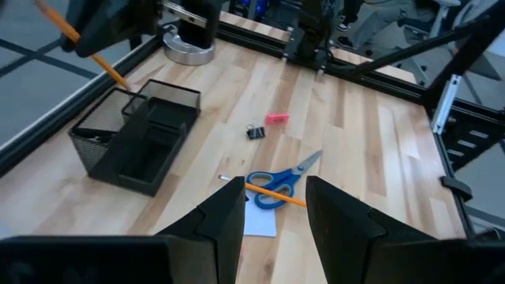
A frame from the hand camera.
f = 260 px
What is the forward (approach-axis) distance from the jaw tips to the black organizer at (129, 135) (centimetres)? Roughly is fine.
approximately 25 cm
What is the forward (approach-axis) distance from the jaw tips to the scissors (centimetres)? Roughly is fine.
approximately 30 cm
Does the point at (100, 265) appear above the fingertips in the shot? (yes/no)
no
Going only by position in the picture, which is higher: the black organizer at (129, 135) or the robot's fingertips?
the black organizer at (129, 135)
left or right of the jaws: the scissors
right
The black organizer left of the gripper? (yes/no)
yes
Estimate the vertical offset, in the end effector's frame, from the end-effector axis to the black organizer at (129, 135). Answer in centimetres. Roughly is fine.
down 6 cm
